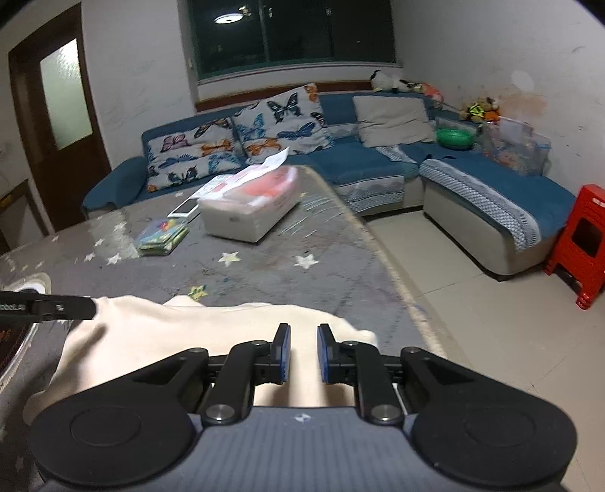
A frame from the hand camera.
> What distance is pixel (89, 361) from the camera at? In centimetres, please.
Pixel (89, 361) sits about 16.1 centimetres away.
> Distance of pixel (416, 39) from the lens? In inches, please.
About 74.5 inches from the camera.
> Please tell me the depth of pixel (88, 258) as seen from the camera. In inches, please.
It's about 14.0 inches away.
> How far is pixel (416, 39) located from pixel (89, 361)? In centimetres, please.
307.8 centimetres or so.
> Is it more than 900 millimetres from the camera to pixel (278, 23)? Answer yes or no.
Yes.
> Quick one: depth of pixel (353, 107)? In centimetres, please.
Pixel (353, 107) sits about 182.5 centimetres away.
